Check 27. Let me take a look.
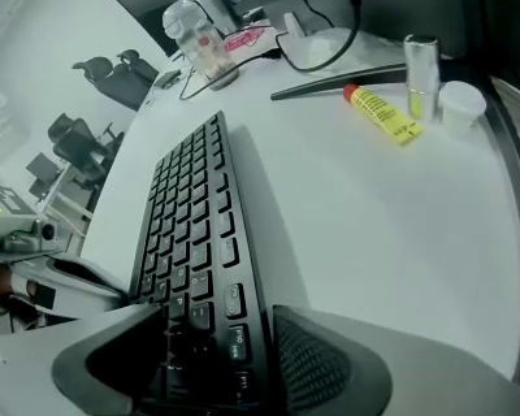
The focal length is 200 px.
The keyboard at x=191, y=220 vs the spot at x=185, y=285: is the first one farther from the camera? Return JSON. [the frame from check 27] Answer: {"answer": true}
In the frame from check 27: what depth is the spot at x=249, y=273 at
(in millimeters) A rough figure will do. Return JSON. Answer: {"answer_mm": 105}
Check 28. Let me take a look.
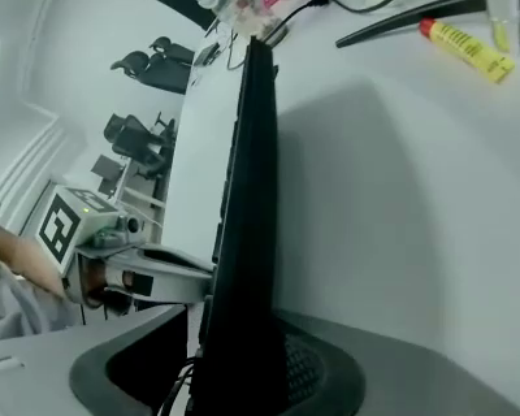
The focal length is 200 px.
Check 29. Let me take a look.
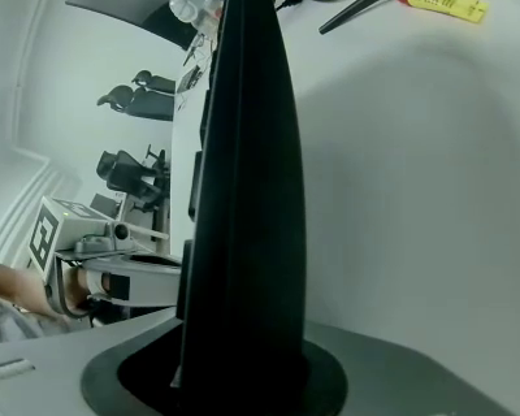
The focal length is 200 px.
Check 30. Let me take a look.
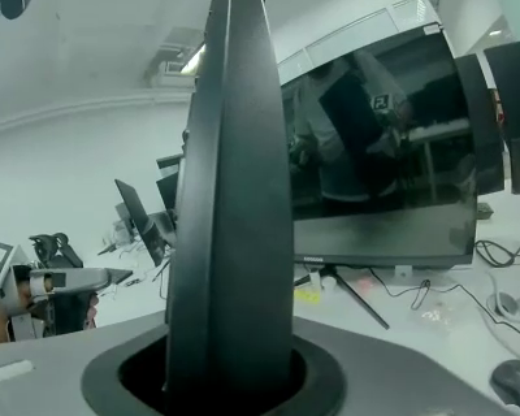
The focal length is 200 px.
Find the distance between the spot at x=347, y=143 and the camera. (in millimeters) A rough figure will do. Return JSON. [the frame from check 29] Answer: {"answer_mm": 145}
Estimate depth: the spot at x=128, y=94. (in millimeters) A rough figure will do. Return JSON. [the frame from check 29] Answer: {"answer_mm": 954}
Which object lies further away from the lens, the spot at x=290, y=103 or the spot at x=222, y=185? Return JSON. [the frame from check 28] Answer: {"answer": "spot at x=222, y=185"}
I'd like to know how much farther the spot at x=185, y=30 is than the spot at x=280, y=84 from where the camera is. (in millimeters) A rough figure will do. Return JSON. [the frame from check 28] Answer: {"answer_mm": 1697}
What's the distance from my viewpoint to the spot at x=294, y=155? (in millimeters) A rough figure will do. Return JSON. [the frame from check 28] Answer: {"answer_mm": 191}
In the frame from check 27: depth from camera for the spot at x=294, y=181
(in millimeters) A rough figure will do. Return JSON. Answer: {"answer_mm": 159}
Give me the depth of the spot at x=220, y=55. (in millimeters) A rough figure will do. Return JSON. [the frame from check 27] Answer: {"answer_mm": 314}
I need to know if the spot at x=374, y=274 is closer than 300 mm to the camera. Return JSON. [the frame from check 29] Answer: {"answer": true}
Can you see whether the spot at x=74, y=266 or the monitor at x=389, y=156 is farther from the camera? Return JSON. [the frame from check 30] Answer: {"answer": "spot at x=74, y=266"}
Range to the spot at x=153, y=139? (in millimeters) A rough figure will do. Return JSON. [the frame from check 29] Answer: {"answer_mm": 2681}
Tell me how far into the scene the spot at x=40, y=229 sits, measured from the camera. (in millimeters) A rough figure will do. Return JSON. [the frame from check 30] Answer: {"answer_mm": 1640}
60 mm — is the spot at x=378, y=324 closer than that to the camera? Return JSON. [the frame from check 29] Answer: {"answer": false}
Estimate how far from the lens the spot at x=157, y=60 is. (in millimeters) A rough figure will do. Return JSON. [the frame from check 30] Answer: {"answer_mm": 2797}
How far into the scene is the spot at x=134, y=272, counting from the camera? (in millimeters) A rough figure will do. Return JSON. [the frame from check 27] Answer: {"answer_mm": 149}
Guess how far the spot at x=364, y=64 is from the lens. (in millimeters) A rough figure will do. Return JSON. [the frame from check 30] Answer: {"answer_mm": 252}
